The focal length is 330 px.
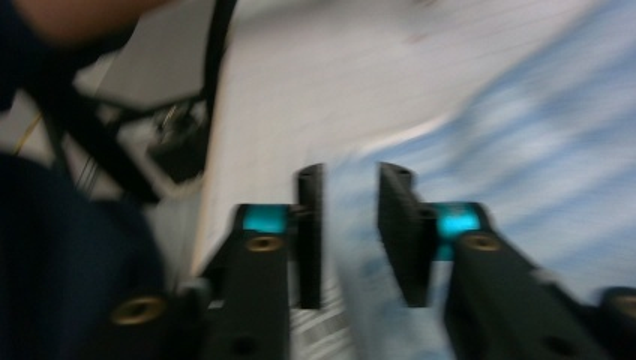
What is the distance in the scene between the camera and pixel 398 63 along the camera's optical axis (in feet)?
0.719

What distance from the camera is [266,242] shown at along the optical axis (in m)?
0.068

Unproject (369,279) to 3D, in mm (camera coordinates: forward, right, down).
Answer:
(135, 22, 42)

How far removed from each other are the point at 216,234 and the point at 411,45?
180 mm

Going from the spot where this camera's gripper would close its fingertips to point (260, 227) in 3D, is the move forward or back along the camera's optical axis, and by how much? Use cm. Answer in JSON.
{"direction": "back", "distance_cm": 3.6}

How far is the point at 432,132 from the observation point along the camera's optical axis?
17.4cm

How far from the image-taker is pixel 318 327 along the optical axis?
5.08 inches

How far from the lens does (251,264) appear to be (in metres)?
0.060

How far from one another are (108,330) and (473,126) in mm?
172

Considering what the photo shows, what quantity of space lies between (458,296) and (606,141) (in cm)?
13.3

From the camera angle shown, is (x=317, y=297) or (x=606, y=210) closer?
(x=317, y=297)

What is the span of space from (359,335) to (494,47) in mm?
190

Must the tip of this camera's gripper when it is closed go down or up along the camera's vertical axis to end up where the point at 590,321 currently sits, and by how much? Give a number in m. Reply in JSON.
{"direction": "down", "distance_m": 0.017}

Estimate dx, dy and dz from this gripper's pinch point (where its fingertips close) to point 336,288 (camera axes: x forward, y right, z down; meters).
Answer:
(0.025, -0.001, 0.039)

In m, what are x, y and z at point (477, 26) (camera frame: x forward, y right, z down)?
(0.222, 0.110, -0.105)

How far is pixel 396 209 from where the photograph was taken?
90 millimetres

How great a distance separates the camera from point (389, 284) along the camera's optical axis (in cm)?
13.0

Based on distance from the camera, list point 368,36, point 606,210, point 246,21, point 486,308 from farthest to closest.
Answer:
point 246,21
point 368,36
point 606,210
point 486,308

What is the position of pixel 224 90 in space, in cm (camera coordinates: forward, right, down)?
(25.6, -7.3, -7.0)

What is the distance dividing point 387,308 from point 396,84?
13.8 cm

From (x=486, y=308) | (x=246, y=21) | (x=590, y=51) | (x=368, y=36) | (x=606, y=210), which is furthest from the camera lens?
(x=246, y=21)

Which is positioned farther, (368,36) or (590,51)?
(368,36)

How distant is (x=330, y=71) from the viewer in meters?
0.234

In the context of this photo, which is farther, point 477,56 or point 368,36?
point 368,36

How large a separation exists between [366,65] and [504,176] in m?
0.124

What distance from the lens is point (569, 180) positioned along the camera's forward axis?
0.136 m

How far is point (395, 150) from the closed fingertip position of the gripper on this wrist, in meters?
0.072
